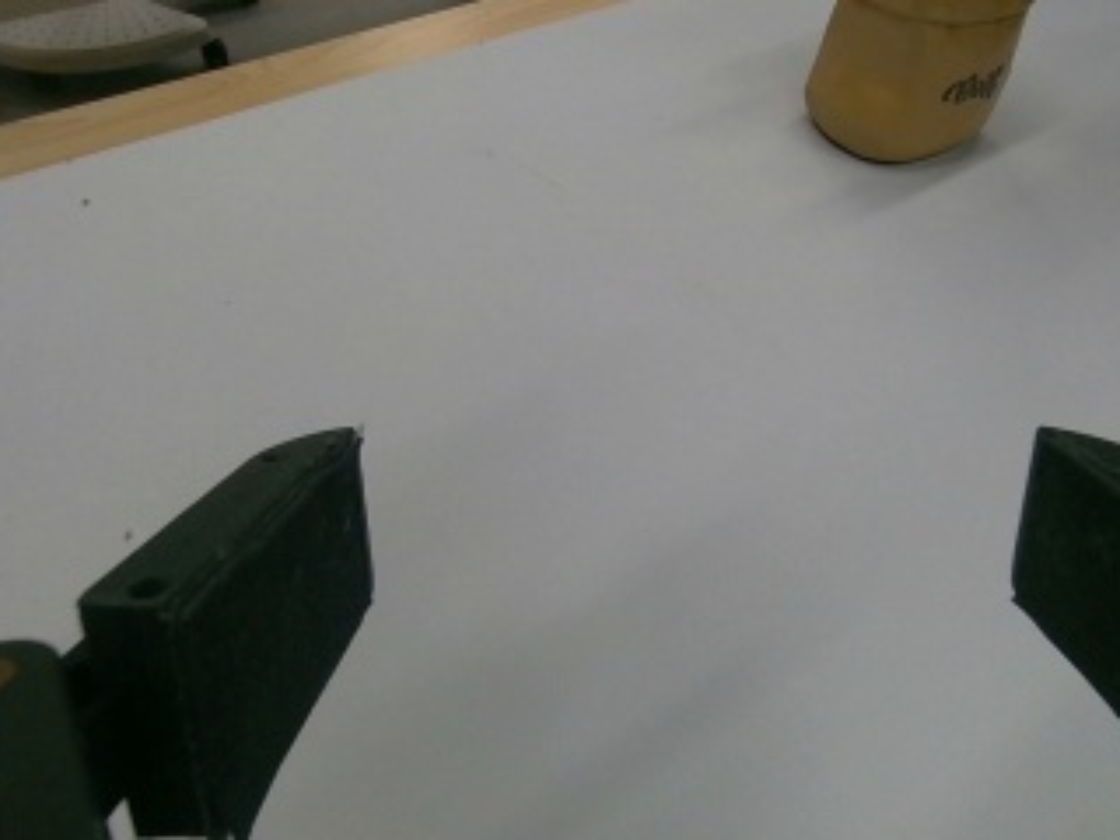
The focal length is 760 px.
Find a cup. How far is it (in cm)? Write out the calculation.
Pixel: (915, 82)
Endpoints: (806, 82), (1006, 82)
Apparent span = 1006 - 806 = 200 px
Physical span ≈ 8.2 cm
Depth = focal length · physical span / apparent span = 760 · 8.2 / 200 = 31.2 cm
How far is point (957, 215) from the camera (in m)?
0.31
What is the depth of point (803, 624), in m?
0.19
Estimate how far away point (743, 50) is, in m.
0.40
